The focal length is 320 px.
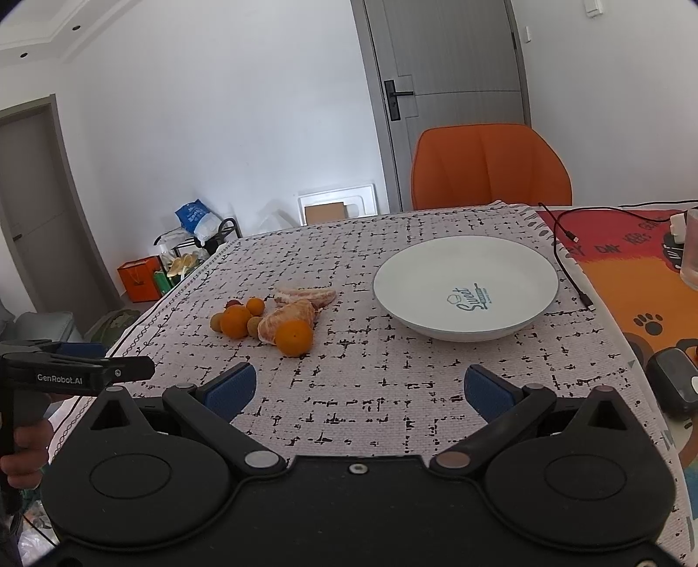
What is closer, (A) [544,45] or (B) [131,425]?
(B) [131,425]

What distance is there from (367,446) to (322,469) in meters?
0.189

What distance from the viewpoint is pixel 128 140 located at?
5.766ft

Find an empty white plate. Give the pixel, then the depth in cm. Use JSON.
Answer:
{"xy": [465, 285], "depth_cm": 37.7}

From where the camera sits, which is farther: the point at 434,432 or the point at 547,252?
the point at 547,252

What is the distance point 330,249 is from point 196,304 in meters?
0.238

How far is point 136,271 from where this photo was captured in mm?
2147

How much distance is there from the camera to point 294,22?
1345 millimetres

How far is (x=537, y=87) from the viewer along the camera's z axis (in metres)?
1.247

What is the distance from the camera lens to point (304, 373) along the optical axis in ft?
1.000

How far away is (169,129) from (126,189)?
0.650m

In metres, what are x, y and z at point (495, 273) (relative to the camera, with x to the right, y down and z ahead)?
(0.169, -0.018, 0.378)

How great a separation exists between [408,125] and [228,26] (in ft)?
4.187

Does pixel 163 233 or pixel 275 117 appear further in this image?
pixel 163 233

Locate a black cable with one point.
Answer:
(571, 275)

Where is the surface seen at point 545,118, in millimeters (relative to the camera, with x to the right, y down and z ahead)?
(939, -851, 1276)

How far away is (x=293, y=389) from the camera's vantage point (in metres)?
0.287

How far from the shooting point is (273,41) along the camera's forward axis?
1.413m

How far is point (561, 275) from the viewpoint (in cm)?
35.4
